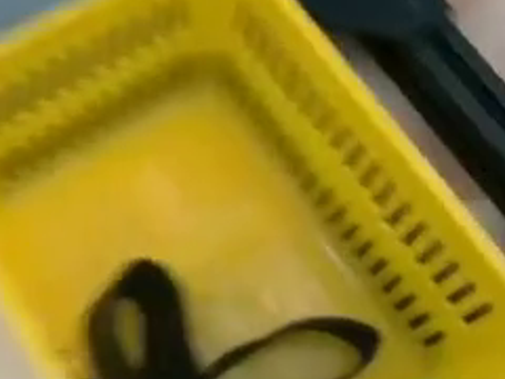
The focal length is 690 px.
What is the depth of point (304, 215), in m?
0.236
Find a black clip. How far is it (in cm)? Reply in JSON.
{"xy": [154, 363], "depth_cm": 20.4}
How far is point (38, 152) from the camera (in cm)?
22.6
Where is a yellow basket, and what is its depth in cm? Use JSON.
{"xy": [232, 268], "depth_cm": 23.0}
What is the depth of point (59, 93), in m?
0.210
